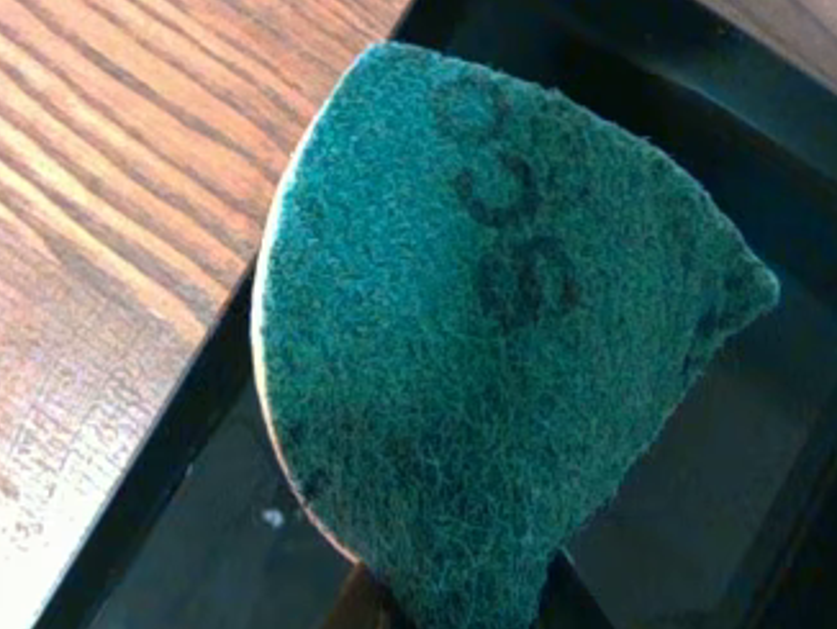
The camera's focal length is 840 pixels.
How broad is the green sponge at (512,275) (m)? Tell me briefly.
Edge to edge, the green sponge at (512,275) spans 0.04 meters.
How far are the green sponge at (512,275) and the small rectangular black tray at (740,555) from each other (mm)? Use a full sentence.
In the real scene, the green sponge at (512,275) and the small rectangular black tray at (740,555) are separated by 205 millimeters, point to point.
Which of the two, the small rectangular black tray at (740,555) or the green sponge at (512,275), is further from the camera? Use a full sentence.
In terms of distance to the camera, between the small rectangular black tray at (740,555) and the green sponge at (512,275) the larger belongs to the small rectangular black tray.
